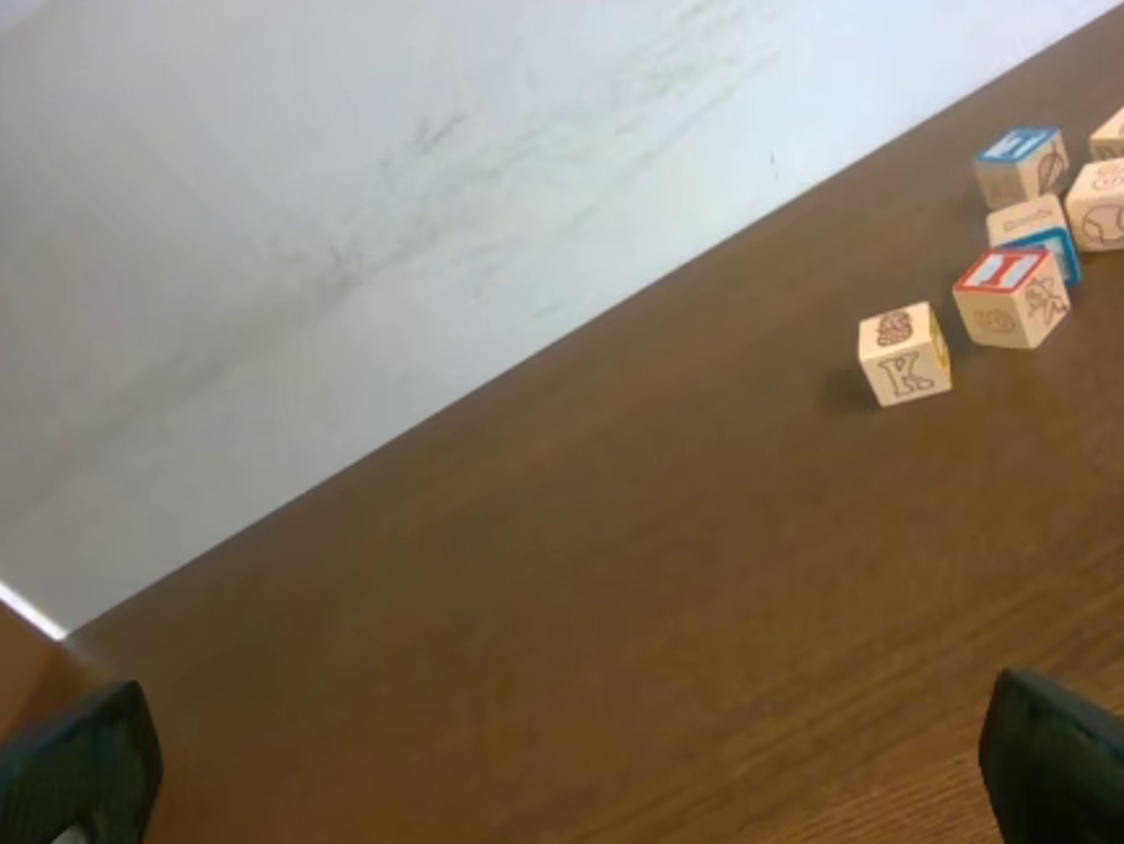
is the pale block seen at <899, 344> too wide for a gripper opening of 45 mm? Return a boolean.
False

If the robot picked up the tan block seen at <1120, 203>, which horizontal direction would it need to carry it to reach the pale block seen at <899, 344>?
left

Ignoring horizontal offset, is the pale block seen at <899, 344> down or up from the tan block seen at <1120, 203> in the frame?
down

